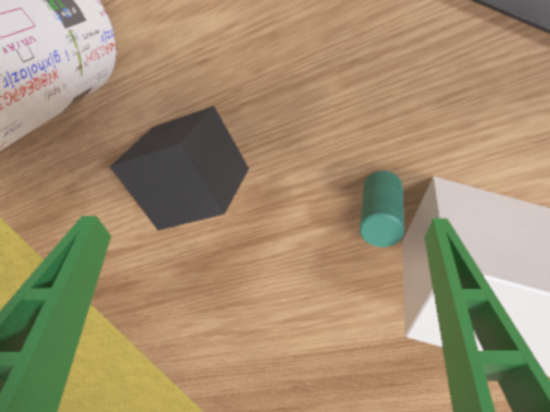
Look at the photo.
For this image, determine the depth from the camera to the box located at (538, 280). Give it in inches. 5.9
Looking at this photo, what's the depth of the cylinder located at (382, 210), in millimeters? 175
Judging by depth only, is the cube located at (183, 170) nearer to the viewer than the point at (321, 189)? Yes
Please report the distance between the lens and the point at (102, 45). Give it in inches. 7.1
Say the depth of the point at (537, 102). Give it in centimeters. 16.0
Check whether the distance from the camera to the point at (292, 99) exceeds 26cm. No
